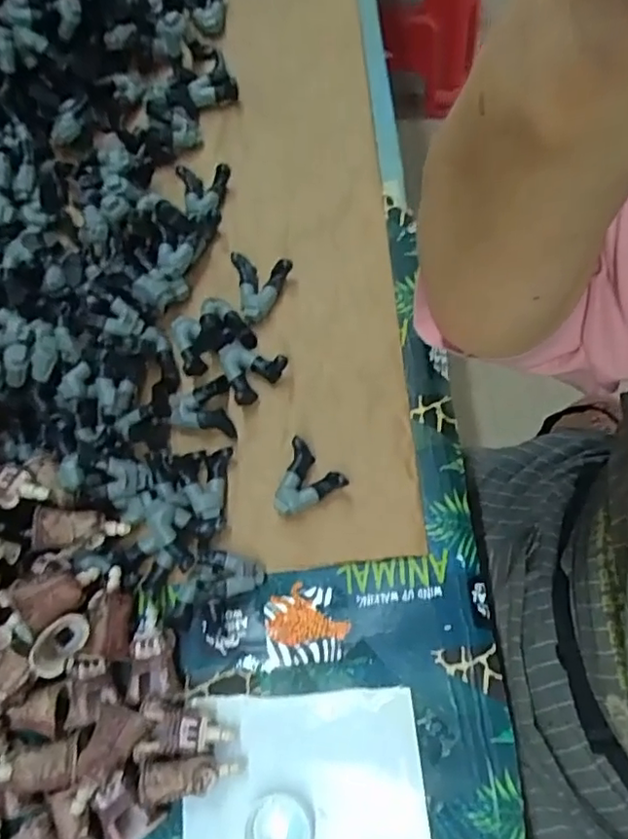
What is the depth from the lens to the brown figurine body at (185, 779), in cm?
29.8
